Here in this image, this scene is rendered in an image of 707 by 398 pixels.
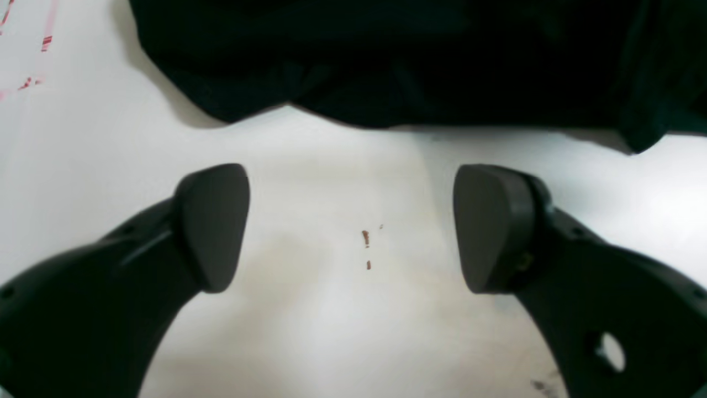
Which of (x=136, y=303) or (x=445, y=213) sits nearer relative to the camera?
(x=136, y=303)

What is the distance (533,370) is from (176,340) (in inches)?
7.96

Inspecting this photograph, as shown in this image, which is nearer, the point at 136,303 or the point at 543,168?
the point at 136,303

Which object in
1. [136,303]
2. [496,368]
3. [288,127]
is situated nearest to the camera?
[136,303]

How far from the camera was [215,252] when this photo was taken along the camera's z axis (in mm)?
85

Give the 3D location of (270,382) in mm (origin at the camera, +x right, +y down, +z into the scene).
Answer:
(-49, 101, 167)

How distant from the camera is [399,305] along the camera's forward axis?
0.173 metres

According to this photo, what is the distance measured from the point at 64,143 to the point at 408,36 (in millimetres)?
249

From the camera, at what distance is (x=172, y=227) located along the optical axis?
0.232 ft

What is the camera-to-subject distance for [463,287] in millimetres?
173

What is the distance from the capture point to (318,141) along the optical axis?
19.9 cm

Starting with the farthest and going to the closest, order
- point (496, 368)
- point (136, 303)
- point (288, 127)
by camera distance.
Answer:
1. point (288, 127)
2. point (496, 368)
3. point (136, 303)

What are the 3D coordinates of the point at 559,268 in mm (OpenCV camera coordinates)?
(45, 15, 67)

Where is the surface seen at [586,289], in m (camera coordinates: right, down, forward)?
(0.046, 0.018, 0.061)

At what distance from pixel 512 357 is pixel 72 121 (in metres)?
0.328

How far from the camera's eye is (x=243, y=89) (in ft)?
0.650

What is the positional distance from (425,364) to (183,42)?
0.248 m

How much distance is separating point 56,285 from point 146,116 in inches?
8.09

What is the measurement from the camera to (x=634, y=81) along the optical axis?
6.79 inches

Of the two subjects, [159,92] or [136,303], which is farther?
[159,92]

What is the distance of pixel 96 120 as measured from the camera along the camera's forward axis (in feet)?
0.697

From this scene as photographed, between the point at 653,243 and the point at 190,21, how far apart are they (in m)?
0.315

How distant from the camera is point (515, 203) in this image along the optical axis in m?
0.069
